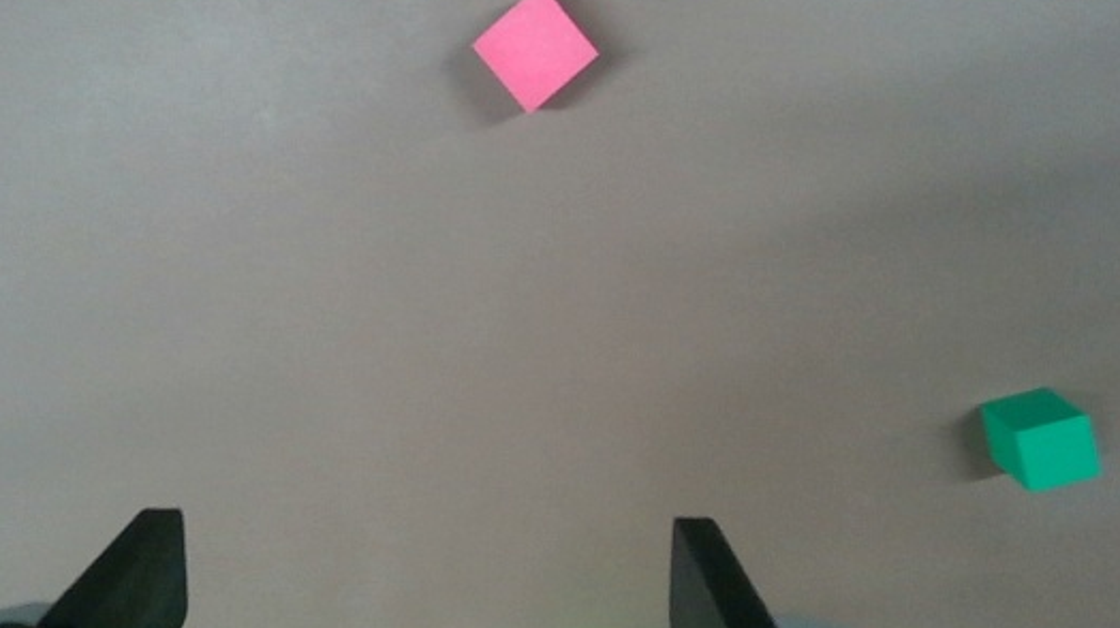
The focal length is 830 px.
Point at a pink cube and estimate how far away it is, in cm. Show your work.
Location: (533, 48)
Endpoints: (506, 14), (565, 84)
Size in pixels = √((565 - 506)² + (84 - 14)²) = 92 px
Physical size ≈ 6.0 cm
Distance = focal length × physical size / size in pixels = 830 × 6.0 / 92 = 54.1 cm
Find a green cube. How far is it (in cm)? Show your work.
Location: (1041, 443)
Endpoints: (1029, 391), (1052, 486)
Size in pixels = √((1052 - 1029)² + (486 - 391)²) = 98 px
Physical size ≈ 6.8 cm
Distance = focal length × physical size / size in pixels = 830 × 6.8 / 98 = 57.6 cm
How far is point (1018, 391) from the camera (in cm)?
62.0
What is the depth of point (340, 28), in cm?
60.3
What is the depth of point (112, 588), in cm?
12.1
